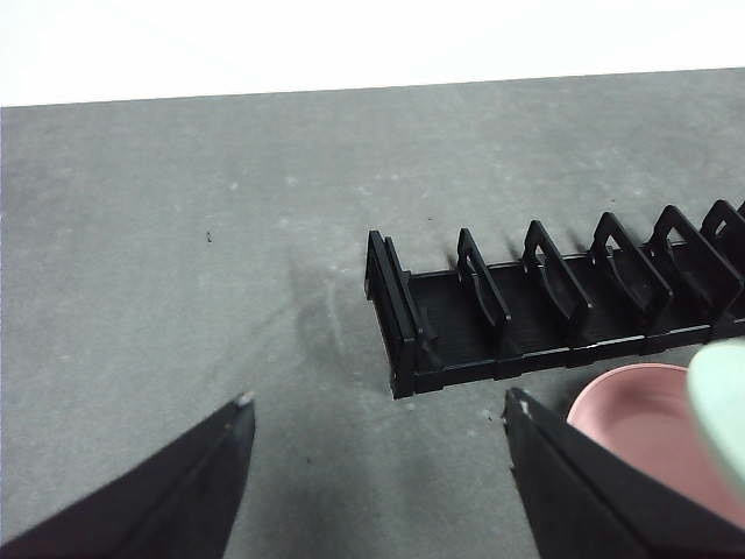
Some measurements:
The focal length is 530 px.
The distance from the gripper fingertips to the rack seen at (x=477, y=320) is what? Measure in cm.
36.6 cm.
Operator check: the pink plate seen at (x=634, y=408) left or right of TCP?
Right.
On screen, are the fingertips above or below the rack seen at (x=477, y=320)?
Below.
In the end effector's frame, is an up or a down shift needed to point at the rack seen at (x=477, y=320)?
Down.
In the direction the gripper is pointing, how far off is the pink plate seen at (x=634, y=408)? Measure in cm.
26.4 cm.
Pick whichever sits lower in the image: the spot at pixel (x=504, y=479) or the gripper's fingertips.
The spot at pixel (x=504, y=479).
